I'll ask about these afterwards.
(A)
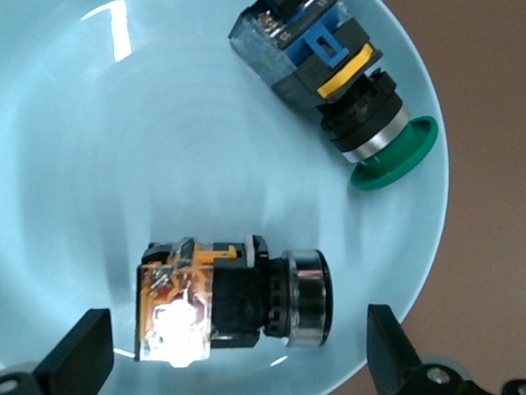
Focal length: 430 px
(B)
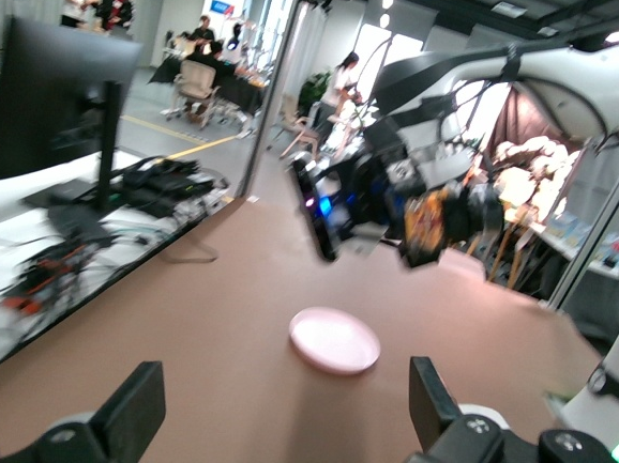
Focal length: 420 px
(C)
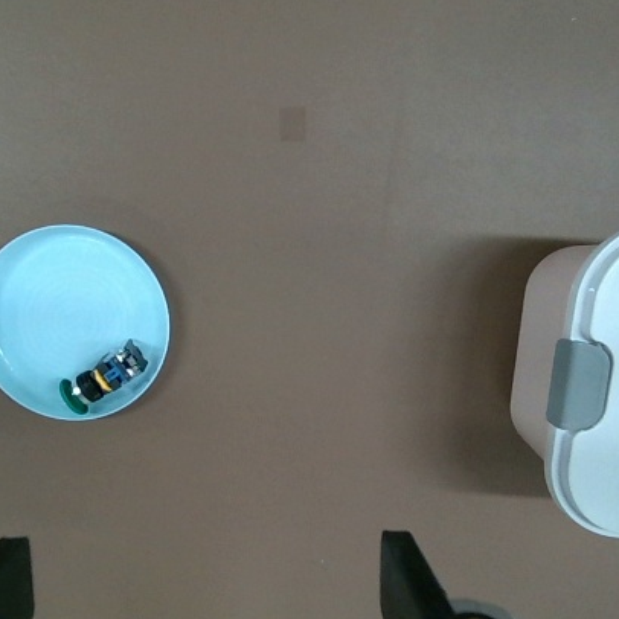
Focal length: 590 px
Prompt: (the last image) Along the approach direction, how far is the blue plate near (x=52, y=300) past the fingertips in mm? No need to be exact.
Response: 403 millimetres.

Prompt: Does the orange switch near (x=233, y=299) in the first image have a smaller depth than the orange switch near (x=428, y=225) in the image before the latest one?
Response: Yes.

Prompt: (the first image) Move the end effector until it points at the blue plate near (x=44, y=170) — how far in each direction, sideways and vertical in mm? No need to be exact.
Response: 73 millimetres left and 56 millimetres up.

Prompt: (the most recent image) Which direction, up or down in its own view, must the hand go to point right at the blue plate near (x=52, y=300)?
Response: Up.

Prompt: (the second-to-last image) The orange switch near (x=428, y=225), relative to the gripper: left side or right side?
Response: Right.

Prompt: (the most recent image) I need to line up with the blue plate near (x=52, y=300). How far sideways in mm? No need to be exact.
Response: 176 millimetres left.

